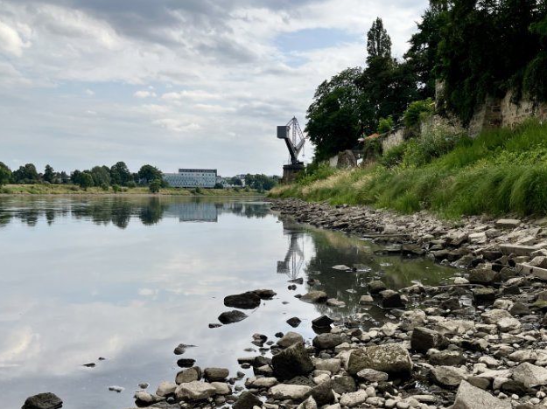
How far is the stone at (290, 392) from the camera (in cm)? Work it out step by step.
Endpoints: (269, 389), (310, 391)
Physical size ≈ 27.0 cm
Size in the image = √((310 - 269)² + (391 - 389)²) = 41 px
Focal length ≈ 450 px
Distance = focal length · physical size / size in the image = 450 · 27.0 / 41 = 296.3 cm
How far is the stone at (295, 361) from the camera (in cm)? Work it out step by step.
Endpoints: (272, 371), (311, 355)
Physical size ≈ 30.5 cm
Size in the image = √((311 - 272)² + (371 - 355)²) = 42 px
Distance = focal length · physical size / size in the image = 450 · 30.5 / 42 = 326.8 cm
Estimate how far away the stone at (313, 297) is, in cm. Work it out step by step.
Endpoints: (299, 298), (327, 296)
Physical size ≈ 35.4 cm
Size in the image = √((327 - 299)² + (298 - 296)²) = 28 px
Distance = focal length · physical size / size in the image = 450 · 35.4 / 28 = 568.9 cm
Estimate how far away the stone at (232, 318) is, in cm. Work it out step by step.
Endpoints: (218, 320), (246, 314)
Physical size ≈ 31.6 cm
Size in the image = √((246 - 218)² + (320 - 314)²) = 29 px
Distance = focal length · physical size / size in the image = 450 · 31.6 / 29 = 490.3 cm
